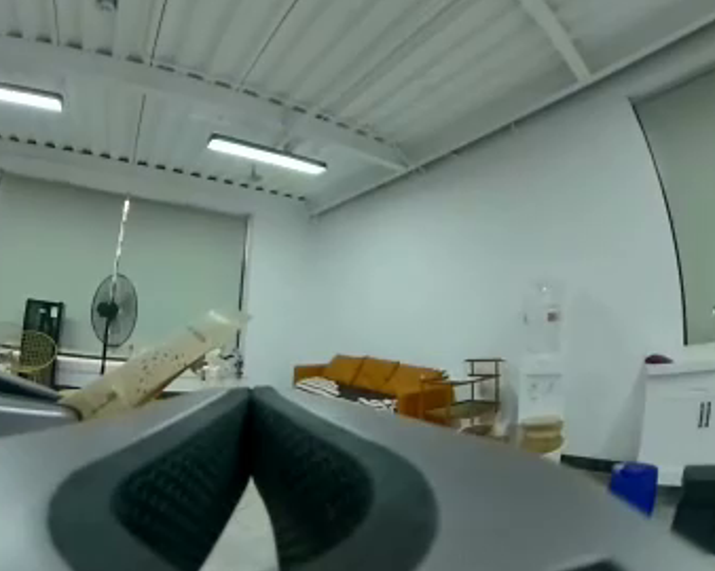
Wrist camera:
depth at the spot at pixel [34, 311] - 2.16 metres
est. distance the spot at pixel [106, 335] to the spot at pixel [24, 326] - 0.89 metres
the spot at pixel [24, 210] to the tube at [149, 366] straight line - 4.44 metres
lens-to-spot at pixel [15, 216] distance - 2.30 metres
